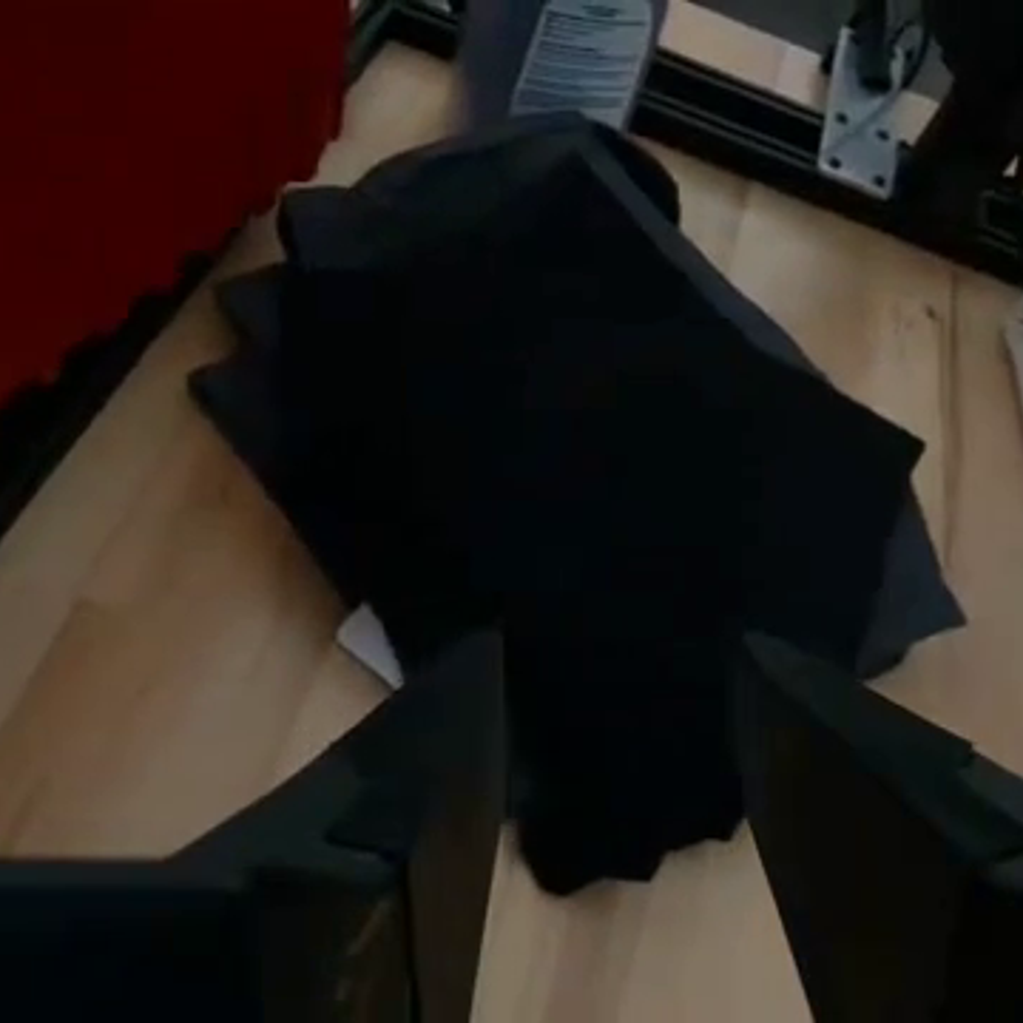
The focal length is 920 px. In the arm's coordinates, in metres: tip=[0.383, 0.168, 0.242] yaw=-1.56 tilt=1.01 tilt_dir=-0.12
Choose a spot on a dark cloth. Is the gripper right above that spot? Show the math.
Dark cloth: at (566, 470)
Going straight down, the gripper lands at: (424, 1015)
Gap right in the image ≈ 0.037 m
Gap up in the image ≈ 0.190 m
Image right, in the arm's axes = (cos(yaw), sin(yaw)) = (cos(-1.56), sin(-1.56)) = (0.011, -1.000)
Image up, in the arm's axes = (-sin(yaw), cos(yaw)) = (1.000, 0.011)
Move = gap right · image right + gap up · image up = 0.037 · (0.011, -1.000) + 0.190 · (1.000, 0.011) = (0.190, -0.035) m
New position = tip + move = (0.383, 0.168) + (0.190, -0.035) = (0.573, 0.133) m
Length of the move = √(0.190² + (-0.035)²) = 0.193 m
Lined up (within 0.02 m)? 0.193 ≥ 0.02, so no
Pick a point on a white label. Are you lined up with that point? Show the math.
White label: at (578, 72)
Going straight down, the gripper lands at: (424, 1015)
Gap right in the image ≈ 0.034 m
Gap up in the image ≈ 0.410 m
Image right, in the arm's axes = (cos(yaw), sin(yaw)) = (cos(-1.56), sin(-1.56)) = (0.011, -1.000)
Image up, in the arm's axes = (-sin(yaw), cos(yaw)) = (1.000, 0.011)
Move = gap right · image right + gap up · image up = 0.034 · (0.011, -1.000) + 0.410 · (1.000, 0.011) = (0.410, -0.029) m
New position = tip + move = (0.383, 0.168) + (0.410, -0.029) = (0.793, 0.139) m
Length of the move = √(0.410² + (-0.029)²) = 0.411 m
Lined up (within 0.02 m)? 0.411 ≥ 0.02, so no
